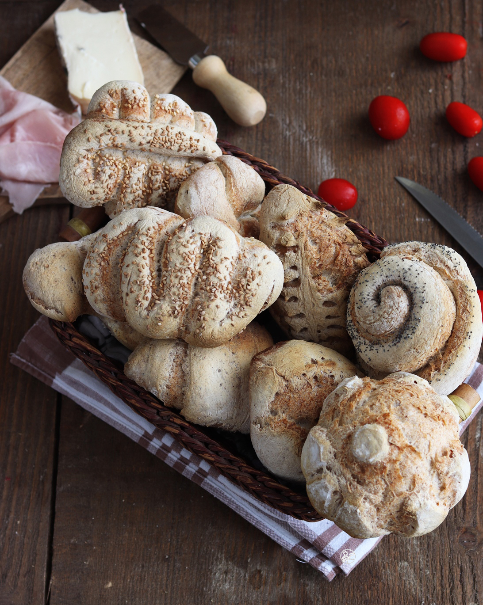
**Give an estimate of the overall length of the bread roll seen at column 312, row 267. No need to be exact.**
about 0.13 metres

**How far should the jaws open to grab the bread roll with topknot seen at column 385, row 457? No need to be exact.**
about 0.11 metres

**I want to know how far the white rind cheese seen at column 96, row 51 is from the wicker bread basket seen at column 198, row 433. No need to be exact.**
about 0.45 metres

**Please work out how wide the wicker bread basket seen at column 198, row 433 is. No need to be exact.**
about 0.24 metres

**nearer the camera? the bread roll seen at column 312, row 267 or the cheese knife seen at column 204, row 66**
the bread roll

